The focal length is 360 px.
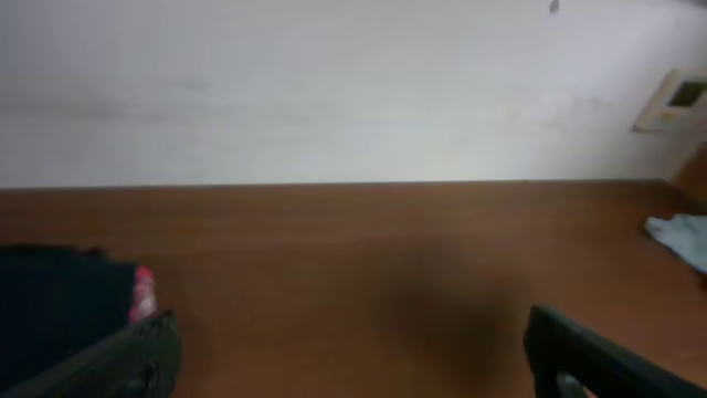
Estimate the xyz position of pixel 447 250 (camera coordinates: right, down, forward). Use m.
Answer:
(0.143, 0.078, 0.553)

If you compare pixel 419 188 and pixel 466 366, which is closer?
pixel 466 366

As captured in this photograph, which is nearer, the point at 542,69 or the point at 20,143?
the point at 20,143

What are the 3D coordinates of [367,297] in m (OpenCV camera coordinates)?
(0.016, 0.125, 0.456)

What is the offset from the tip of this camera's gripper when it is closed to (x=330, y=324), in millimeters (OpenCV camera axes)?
(-27, 111, 322)

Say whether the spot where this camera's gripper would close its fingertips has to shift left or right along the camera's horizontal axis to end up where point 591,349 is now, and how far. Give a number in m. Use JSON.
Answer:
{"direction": "right", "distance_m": 0.048}

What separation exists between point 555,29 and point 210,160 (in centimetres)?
58.6

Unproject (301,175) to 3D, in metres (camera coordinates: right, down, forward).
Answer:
(-0.093, -0.042, 0.621)

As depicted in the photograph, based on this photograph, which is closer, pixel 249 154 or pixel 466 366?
pixel 466 366

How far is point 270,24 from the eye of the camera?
0.459 metres

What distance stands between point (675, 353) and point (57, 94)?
33.95 inches

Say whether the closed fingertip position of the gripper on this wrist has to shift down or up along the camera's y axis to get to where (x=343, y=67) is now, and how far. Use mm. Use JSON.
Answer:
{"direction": "up", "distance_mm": 225}

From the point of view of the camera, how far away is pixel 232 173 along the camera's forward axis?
1.911 ft

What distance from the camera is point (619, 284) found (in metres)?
0.555

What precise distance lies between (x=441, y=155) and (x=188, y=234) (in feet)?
1.479

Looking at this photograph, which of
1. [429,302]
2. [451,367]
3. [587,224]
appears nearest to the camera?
[451,367]

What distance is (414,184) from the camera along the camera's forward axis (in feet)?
2.253

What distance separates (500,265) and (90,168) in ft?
2.053

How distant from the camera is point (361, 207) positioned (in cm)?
60.0

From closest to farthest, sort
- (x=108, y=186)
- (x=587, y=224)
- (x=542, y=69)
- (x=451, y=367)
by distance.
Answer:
1. (x=451, y=367)
2. (x=108, y=186)
3. (x=542, y=69)
4. (x=587, y=224)

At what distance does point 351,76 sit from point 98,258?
39.2cm

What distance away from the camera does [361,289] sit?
466 millimetres

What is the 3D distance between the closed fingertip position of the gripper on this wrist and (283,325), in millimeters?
338

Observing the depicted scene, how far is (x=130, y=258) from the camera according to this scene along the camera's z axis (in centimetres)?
44.1

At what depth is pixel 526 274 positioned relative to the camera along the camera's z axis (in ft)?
1.770

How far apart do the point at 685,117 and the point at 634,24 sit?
12.87 inches

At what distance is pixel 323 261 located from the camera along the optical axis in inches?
19.35
